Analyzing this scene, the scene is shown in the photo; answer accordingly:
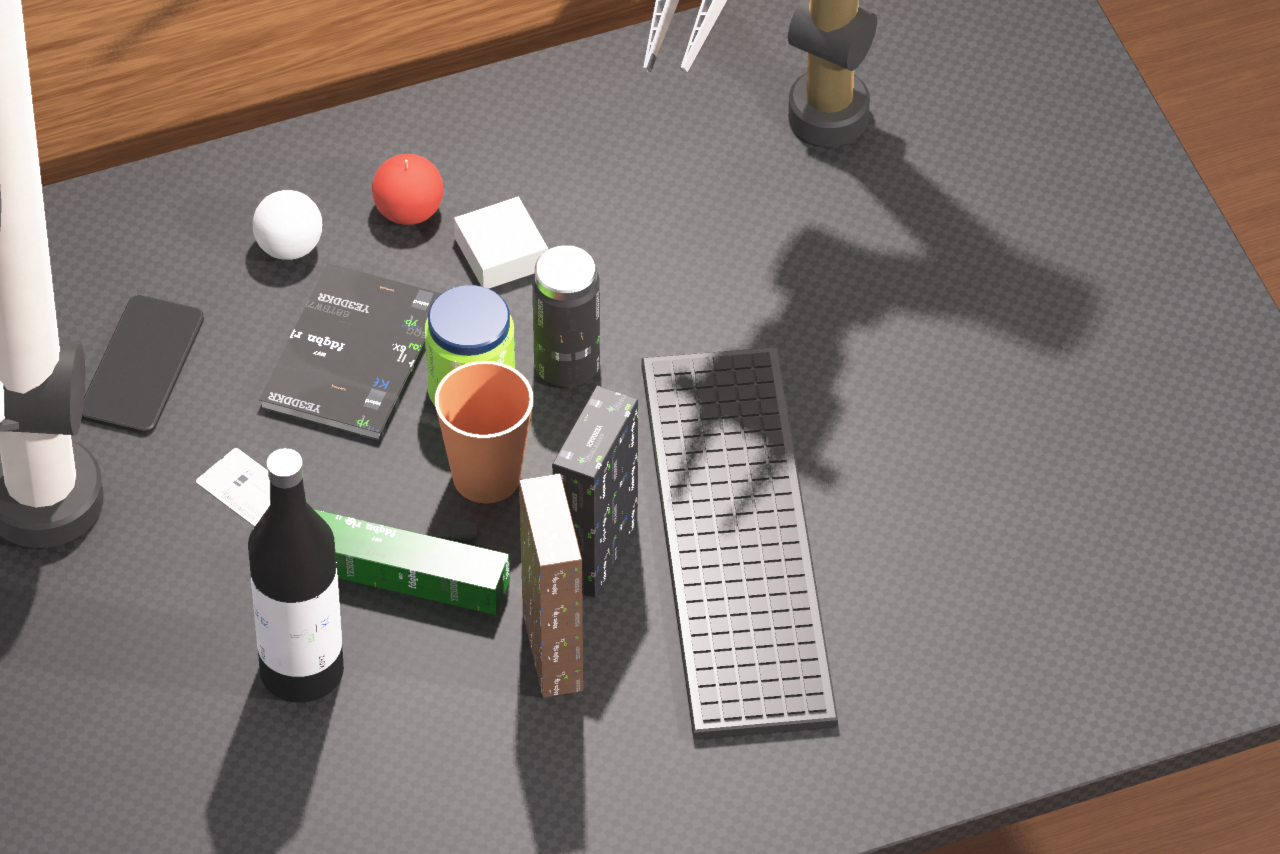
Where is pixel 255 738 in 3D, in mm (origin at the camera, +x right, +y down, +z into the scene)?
(-344, 278, 4644)

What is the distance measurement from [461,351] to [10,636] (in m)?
0.49

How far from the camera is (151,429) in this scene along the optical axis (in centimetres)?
485.7

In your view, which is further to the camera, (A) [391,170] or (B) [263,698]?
(A) [391,170]

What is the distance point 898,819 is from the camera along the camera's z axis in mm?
4591

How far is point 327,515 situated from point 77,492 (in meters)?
0.23

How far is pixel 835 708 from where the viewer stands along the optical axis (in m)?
4.65

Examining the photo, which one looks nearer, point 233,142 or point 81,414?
point 81,414

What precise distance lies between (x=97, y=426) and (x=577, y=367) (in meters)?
0.45

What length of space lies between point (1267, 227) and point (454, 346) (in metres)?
1.59

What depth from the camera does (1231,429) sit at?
4.87 meters

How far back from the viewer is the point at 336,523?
4.75m

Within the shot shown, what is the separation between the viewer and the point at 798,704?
4647 millimetres

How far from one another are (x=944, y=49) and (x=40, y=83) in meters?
0.89

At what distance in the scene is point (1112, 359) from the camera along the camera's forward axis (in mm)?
4918

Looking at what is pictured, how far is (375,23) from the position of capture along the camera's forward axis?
518.7cm

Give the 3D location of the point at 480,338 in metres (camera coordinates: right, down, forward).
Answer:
(-0.147, -0.082, 4.789)

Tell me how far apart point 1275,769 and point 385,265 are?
1232 mm

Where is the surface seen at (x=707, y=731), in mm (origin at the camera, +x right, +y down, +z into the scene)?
(60, 272, 4635)

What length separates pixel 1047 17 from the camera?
5.19 metres

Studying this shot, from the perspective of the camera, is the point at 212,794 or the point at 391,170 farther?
the point at 391,170
